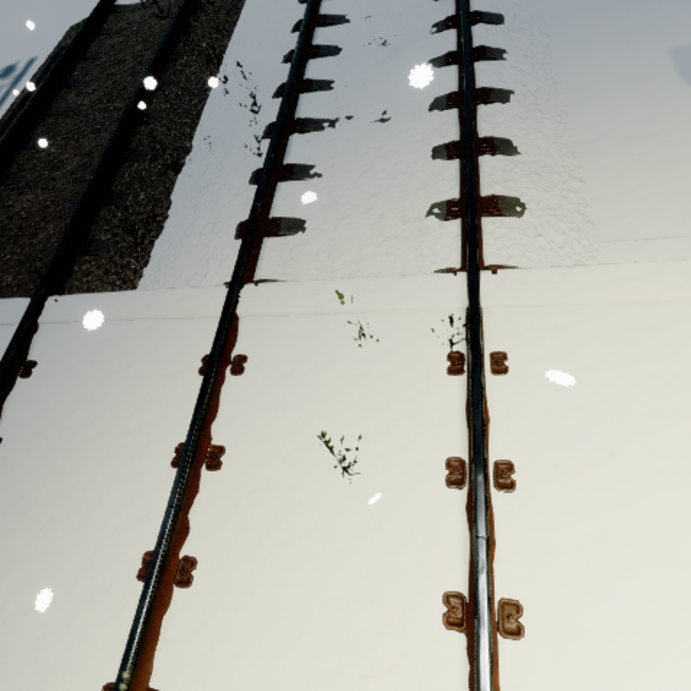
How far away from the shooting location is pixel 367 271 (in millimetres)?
4188

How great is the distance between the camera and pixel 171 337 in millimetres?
4238

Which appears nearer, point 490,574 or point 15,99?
point 490,574

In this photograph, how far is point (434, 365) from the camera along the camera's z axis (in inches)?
137

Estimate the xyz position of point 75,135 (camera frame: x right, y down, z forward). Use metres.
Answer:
(-4.03, -3.13, 6.85)

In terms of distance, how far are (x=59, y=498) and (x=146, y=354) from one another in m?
1.35

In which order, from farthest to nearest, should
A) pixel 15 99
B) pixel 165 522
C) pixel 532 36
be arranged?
1. pixel 15 99
2. pixel 532 36
3. pixel 165 522

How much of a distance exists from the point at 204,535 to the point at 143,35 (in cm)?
880

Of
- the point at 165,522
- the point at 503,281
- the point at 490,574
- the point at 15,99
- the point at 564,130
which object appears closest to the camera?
the point at 490,574

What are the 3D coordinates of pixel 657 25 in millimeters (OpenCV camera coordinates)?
(3451, -3549, 5278)

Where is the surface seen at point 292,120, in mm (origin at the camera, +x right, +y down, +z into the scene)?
(-634, -2662, 5514)

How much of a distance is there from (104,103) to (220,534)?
7.06 meters

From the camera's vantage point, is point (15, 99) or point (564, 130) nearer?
point (564, 130)

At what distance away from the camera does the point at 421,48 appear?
577 cm

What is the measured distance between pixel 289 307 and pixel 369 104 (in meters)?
2.94

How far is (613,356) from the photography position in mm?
3222

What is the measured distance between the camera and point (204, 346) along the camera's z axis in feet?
13.4

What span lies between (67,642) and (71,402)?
1918mm

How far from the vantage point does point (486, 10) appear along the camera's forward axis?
5.89 m

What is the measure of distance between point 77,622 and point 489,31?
23.6ft

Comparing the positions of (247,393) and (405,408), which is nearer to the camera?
(405,408)

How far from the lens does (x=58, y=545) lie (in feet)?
11.3

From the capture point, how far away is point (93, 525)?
345 cm
